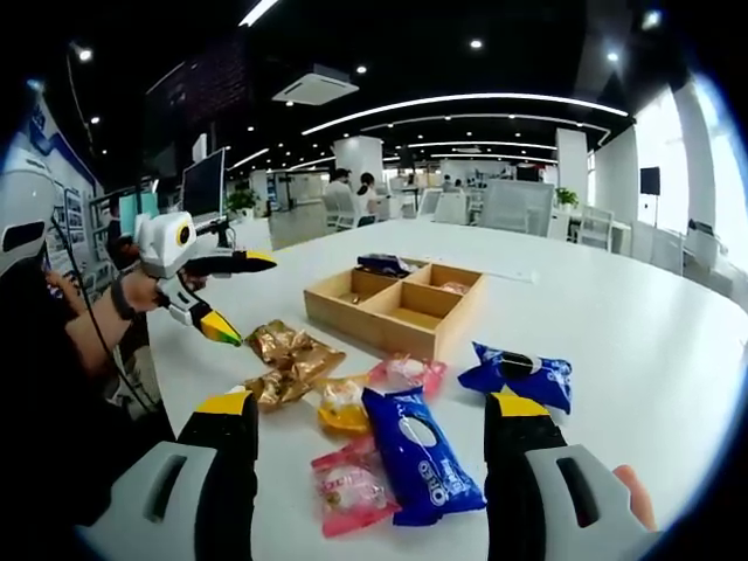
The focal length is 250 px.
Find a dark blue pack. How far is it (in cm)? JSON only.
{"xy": [383, 265], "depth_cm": 38.4}
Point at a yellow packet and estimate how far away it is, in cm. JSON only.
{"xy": [341, 403], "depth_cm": 18.6}
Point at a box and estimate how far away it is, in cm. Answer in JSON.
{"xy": [397, 302], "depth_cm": 35.8}
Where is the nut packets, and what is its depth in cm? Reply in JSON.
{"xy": [286, 345], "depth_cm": 27.7}
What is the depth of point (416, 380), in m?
0.21
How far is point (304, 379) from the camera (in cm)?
22.3
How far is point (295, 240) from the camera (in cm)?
415.1
